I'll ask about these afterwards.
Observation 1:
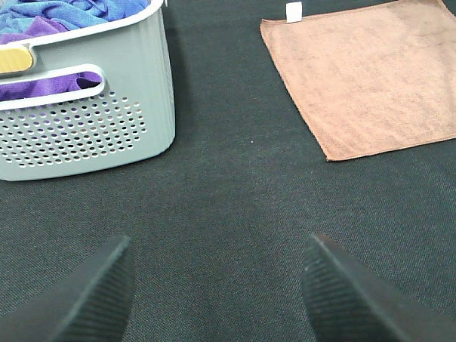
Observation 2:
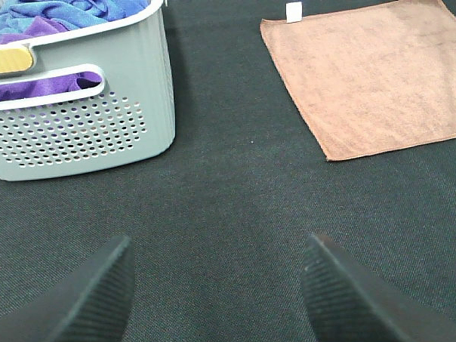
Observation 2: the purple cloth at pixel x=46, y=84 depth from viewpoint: 37 cm.
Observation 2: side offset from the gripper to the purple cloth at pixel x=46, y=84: Left: 16 cm.
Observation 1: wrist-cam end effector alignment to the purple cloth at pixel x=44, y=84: Left: 17 cm and up: 2 cm.
